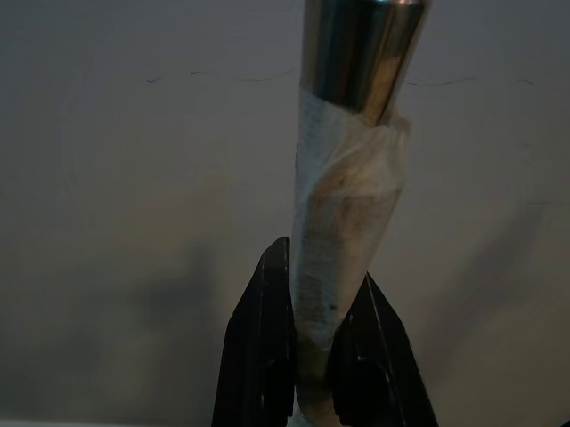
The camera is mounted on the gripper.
**Question:** The point at x=312, y=227 closer than the point at x=171, y=216?
**Answer:** yep

**Question:** is the camera less than 10 centimetres away from the point at x=327, y=325
**Answer:** yep

**Question:** What's the camera's distance to the point at x=280, y=260? Roughly is fine. Spell it out.
**Answer:** eight centimetres

**Question:** The point at x=306, y=145 vs the point at x=265, y=268, which is nearer the lens?
**Answer:** the point at x=306, y=145

**Question:** Camera-to-point at x=294, y=358 range? Roughly is fine. Spell it out.
**Answer:** seven centimetres

**Question:** So how far is the point at x=171, y=216 from the point at x=265, y=268? Roughly is fine. Spell it out.
**Answer:** twenty-eight centimetres

